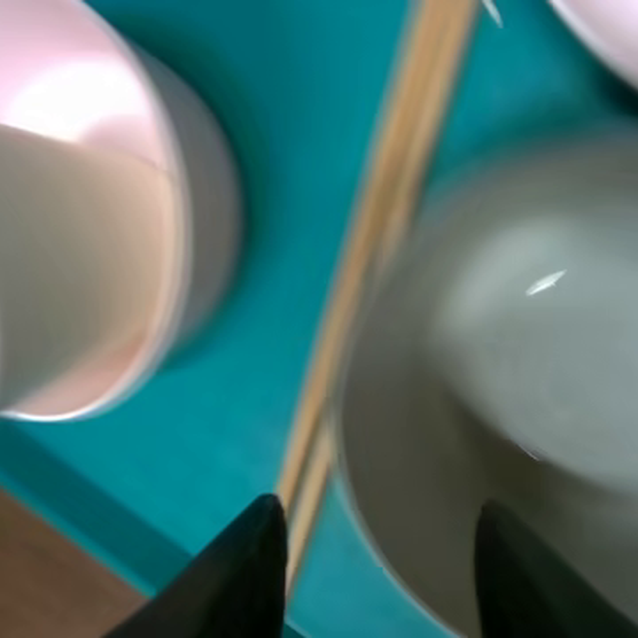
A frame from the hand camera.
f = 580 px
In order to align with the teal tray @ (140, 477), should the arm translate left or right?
That's left.
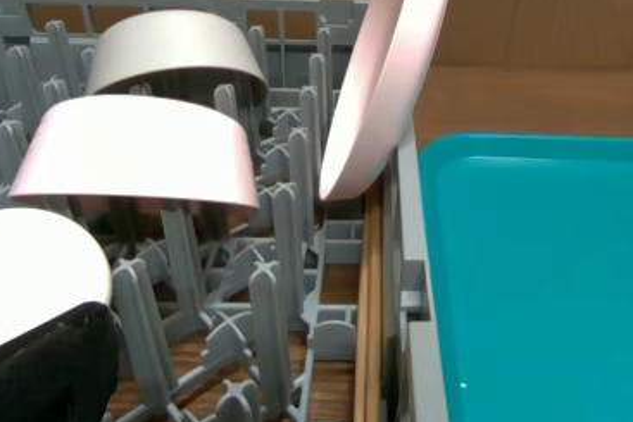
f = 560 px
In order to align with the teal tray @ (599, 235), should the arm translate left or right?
That's right.
